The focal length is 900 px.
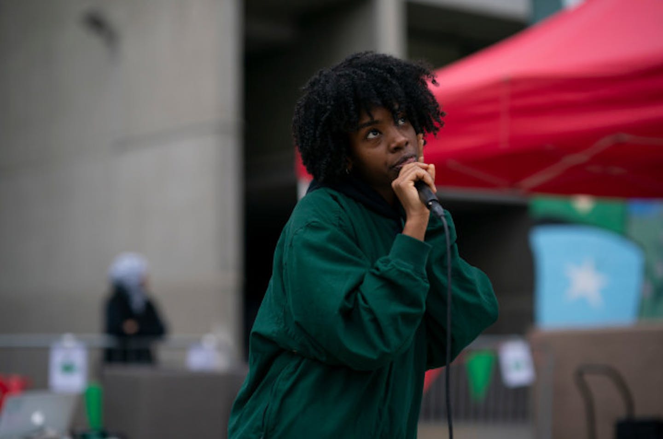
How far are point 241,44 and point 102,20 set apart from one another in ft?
7.99

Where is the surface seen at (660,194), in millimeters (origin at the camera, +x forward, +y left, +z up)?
(6156, -2255, 170)

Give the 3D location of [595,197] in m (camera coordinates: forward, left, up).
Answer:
(6.43, -1.89, 0.16)

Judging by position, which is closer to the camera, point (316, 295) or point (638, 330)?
point (316, 295)

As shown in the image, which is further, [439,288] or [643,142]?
[643,142]

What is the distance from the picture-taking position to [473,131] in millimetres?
4949

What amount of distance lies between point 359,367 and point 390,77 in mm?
753

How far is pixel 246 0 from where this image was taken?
575 inches

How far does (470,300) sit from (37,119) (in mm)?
14480

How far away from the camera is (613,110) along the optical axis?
4.57m

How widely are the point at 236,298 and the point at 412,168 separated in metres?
10.6

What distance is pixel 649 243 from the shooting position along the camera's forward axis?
50.0 feet

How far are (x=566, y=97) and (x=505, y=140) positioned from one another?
1.25ft

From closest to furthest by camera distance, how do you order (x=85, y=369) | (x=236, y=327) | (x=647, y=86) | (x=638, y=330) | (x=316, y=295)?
(x=316, y=295)
(x=647, y=86)
(x=638, y=330)
(x=85, y=369)
(x=236, y=327)

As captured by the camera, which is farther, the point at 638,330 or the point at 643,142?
the point at 638,330

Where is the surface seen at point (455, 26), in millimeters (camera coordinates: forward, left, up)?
(16125, -2217, 3459)

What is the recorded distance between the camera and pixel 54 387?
859cm

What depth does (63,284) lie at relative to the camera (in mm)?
14734

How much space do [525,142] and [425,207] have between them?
275 centimetres

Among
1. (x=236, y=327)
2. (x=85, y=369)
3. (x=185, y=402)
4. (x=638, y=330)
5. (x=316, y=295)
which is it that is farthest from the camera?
(x=236, y=327)

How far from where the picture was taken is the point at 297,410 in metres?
2.12

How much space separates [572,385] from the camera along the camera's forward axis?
7703mm

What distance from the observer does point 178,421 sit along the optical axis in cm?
602
